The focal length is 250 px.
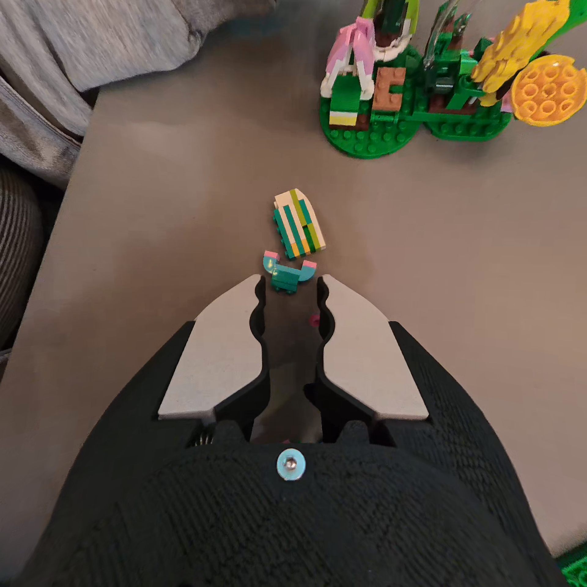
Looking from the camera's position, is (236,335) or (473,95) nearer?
(236,335)

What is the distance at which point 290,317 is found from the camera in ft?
0.500

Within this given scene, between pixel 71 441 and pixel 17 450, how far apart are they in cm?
4.1

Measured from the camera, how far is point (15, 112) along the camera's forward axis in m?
0.197

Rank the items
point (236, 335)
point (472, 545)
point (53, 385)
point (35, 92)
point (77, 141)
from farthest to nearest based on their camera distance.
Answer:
point (77, 141) → point (35, 92) → point (53, 385) → point (236, 335) → point (472, 545)

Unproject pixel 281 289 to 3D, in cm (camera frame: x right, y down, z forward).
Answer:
(-0.8, -0.2, 15.5)

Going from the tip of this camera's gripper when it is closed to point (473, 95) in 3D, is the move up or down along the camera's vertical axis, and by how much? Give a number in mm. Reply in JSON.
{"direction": "up", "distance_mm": 94}

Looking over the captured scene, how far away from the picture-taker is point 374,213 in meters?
0.152

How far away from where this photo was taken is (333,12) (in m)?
0.167

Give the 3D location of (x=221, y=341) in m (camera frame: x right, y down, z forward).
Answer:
(-0.025, 0.017, 0.085)

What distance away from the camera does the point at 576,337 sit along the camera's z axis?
0.433ft

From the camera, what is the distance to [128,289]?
0.167 meters

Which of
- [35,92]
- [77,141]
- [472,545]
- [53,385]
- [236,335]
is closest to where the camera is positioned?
[472,545]

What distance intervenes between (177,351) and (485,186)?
0.603 ft

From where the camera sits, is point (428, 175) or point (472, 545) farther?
point (428, 175)

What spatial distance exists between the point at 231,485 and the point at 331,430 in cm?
11.1

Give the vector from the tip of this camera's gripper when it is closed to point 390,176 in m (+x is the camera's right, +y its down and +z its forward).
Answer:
(0.061, -0.064, 0.008)

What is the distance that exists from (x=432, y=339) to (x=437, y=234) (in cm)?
6.2

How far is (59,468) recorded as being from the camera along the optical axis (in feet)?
0.528

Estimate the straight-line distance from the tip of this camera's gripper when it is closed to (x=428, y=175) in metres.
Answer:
0.104

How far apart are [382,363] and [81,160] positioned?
0.243 m

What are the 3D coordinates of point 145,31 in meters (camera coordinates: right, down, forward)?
(-0.092, -0.162, 0.152)

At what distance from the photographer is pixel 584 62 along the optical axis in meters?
0.144

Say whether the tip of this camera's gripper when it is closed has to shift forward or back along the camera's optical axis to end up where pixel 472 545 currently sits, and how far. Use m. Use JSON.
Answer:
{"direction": "back", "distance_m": 0.104}

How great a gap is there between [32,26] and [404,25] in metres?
0.229

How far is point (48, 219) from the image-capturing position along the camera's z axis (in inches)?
10.60
